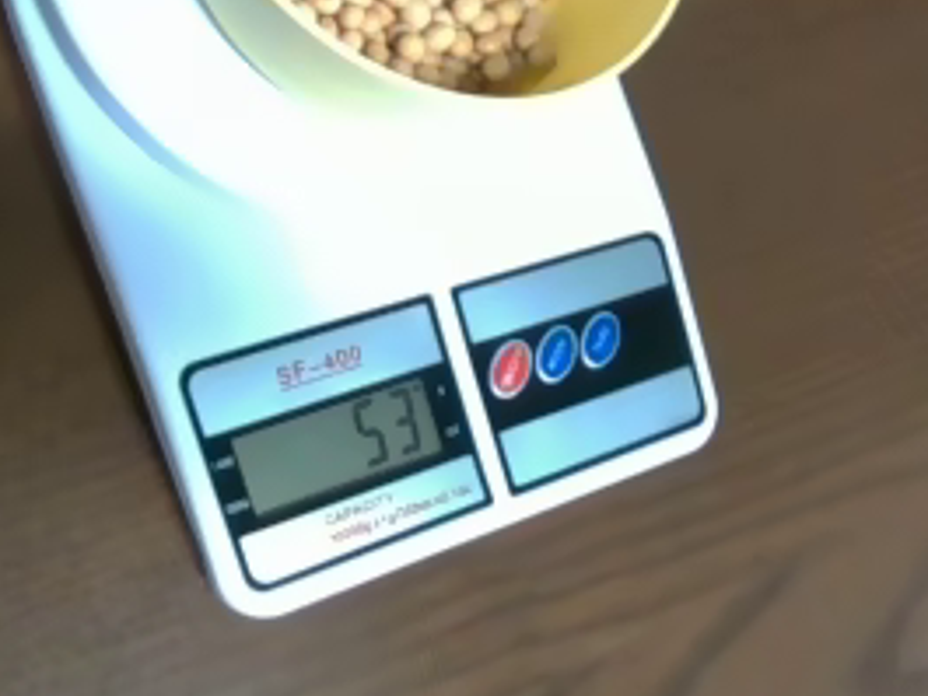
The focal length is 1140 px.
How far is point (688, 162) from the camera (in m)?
0.349
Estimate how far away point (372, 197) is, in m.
0.280
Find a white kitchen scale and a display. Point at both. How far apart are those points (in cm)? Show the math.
White kitchen scale: pixel (397, 285), depth: about 28.2 cm
Display: pixel (334, 449), depth: about 27.5 cm
Difference across the image: about 4.4 cm
Depth difference = 28.2 - 27.5 = 0.7 cm
Straight-line distance = sqrt(difference across the image^2 + depth difference^2) = sqrt(4.4^2 + 0.7^2) = 4.5 cm
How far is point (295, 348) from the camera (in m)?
0.271
